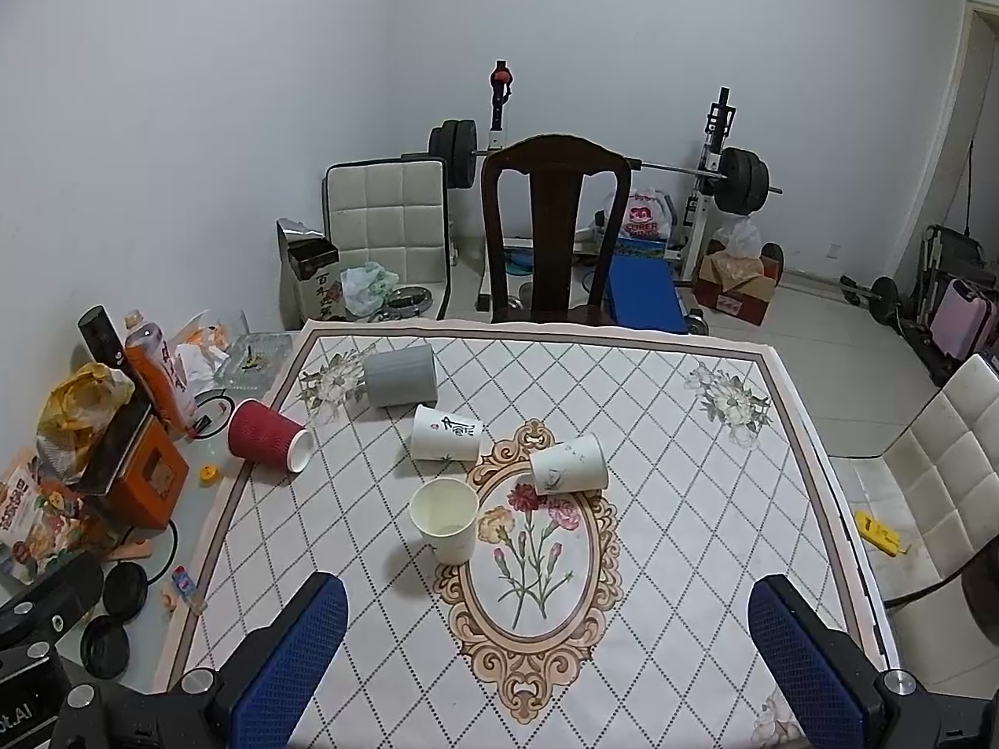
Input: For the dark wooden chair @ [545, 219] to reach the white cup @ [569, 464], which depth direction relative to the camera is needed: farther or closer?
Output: closer
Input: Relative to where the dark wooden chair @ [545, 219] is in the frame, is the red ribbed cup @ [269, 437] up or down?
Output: down
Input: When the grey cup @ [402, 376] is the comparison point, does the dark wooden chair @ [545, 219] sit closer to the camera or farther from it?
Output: farther
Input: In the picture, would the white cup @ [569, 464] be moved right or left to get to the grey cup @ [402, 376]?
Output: left
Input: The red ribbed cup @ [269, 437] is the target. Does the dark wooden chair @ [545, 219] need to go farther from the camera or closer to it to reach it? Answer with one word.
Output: closer
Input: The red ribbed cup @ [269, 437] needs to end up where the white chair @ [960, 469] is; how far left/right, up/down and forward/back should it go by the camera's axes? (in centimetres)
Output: right: 136.8 cm, down: 7.6 cm, forward: 27.1 cm
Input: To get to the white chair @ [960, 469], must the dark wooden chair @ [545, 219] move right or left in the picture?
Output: right
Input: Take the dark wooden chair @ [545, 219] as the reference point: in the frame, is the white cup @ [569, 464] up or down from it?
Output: down
